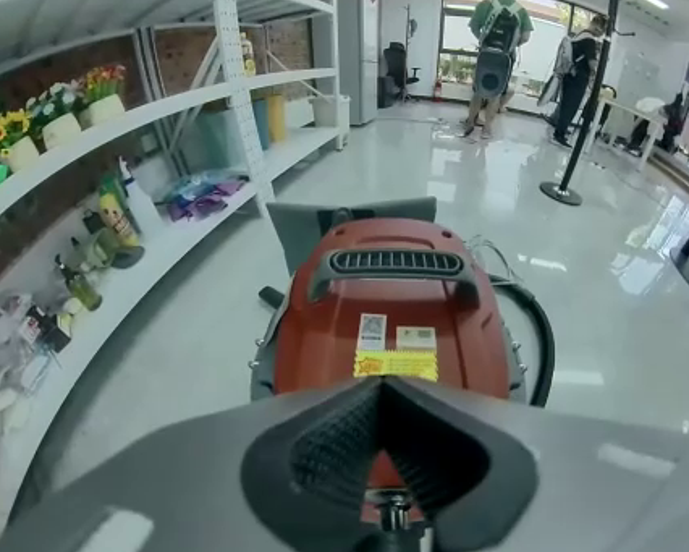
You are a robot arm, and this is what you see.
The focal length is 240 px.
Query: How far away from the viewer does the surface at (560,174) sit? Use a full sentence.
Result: The z-distance from the camera to the surface at (560,174) is 1338 mm.
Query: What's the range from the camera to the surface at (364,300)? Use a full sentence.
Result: The camera's distance to the surface at (364,300) comes out to 194 mm.
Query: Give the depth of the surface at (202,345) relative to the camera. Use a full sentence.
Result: The image puts the surface at (202,345) at a depth of 665 mm.
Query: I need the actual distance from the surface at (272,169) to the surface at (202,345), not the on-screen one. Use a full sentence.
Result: distance from the surface at (272,169) to the surface at (202,345) is roughly 843 mm
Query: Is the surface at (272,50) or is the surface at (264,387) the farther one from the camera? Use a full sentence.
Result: In this photo, of the surface at (272,50) and the surface at (264,387), the more distant one is the surface at (272,50).
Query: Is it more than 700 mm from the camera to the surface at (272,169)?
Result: Yes.
